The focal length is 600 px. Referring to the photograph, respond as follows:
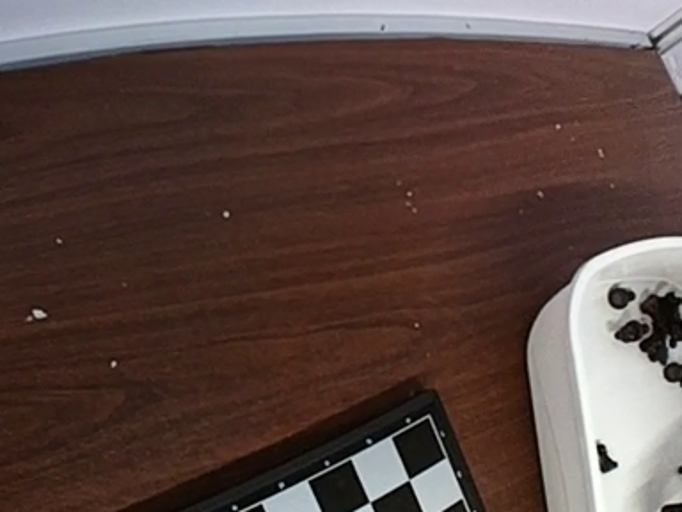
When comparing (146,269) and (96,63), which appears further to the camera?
(96,63)

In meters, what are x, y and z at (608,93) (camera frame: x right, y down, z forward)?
(0.295, -0.177, 0.599)

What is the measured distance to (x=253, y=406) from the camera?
363 mm

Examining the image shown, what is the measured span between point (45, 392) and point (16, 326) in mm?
43

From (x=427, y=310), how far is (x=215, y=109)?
20.9cm

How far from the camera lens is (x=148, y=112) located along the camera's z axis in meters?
0.391

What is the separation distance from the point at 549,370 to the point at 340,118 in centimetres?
24.3

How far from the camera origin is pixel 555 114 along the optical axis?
550 mm

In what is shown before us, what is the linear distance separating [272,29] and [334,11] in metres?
0.066

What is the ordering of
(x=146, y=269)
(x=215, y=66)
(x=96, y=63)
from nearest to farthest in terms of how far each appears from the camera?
1. (x=146, y=269)
2. (x=96, y=63)
3. (x=215, y=66)

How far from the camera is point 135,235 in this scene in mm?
364

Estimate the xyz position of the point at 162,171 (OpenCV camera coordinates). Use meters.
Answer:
(-0.118, -0.056, 0.384)

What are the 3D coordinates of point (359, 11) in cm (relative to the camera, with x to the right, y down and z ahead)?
(1.8, -21.5, 50.0)

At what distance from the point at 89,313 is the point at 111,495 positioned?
0.361 ft

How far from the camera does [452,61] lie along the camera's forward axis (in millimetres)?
516

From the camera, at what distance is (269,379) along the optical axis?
372mm

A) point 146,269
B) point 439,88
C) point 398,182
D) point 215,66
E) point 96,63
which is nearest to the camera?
point 146,269

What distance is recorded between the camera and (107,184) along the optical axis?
0.366m

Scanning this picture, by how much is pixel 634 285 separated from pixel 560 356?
7.08 inches

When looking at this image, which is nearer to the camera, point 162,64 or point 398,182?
point 162,64

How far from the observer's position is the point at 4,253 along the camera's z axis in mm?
328

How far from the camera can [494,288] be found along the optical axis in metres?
0.459
